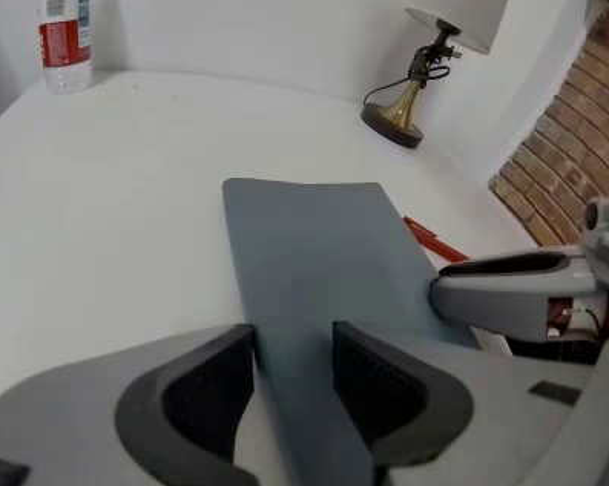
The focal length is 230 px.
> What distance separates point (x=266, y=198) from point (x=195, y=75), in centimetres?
31.7 cm.
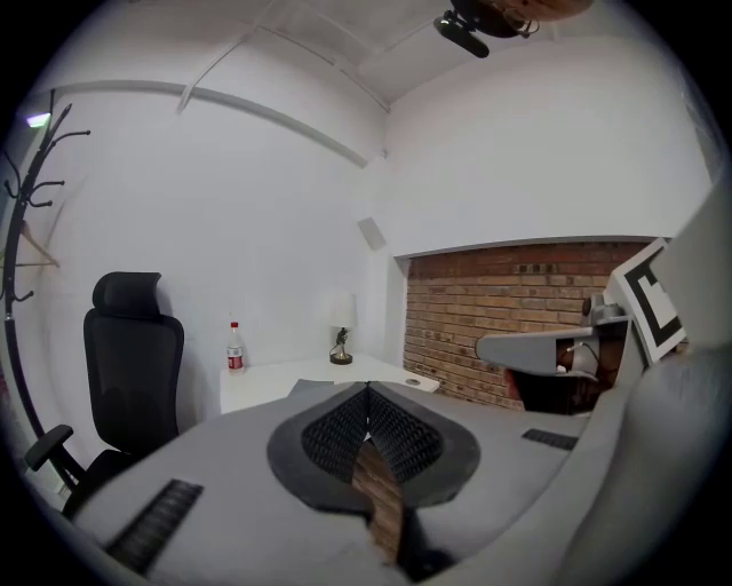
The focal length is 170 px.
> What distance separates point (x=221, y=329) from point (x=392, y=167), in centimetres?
162.1 cm.
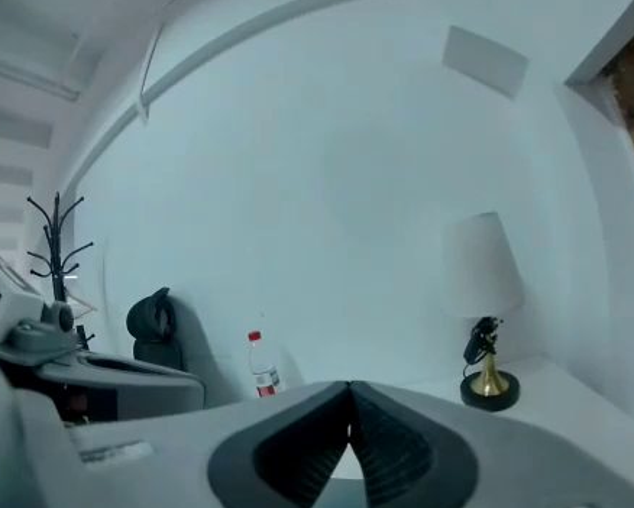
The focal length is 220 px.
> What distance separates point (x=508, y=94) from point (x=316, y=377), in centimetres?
102.1 cm.
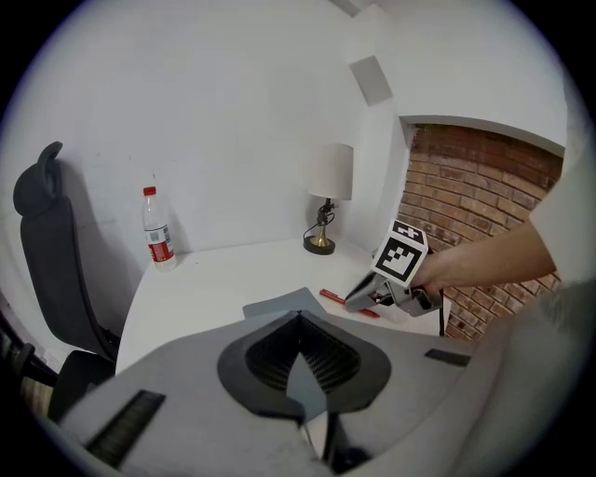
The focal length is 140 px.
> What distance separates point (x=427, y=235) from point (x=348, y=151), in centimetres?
61.6 cm.
